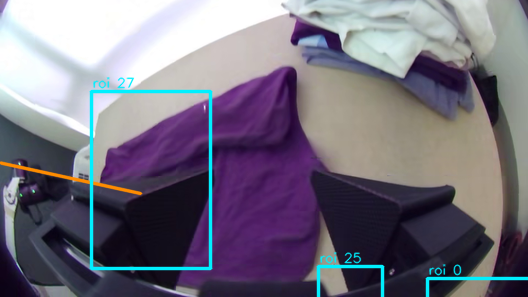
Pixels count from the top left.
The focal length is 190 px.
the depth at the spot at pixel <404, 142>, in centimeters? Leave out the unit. 21.7
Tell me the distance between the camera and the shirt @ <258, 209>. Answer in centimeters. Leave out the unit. 25.8
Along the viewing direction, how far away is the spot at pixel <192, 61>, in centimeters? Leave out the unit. 43.5
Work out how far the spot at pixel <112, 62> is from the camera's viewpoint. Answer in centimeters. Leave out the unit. 49.5
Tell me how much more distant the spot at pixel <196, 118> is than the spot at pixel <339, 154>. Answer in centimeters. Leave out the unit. 6.3
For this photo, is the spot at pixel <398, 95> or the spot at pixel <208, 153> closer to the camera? spot at pixel <398, 95>
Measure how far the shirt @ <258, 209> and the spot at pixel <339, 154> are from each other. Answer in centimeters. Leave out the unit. 14.0
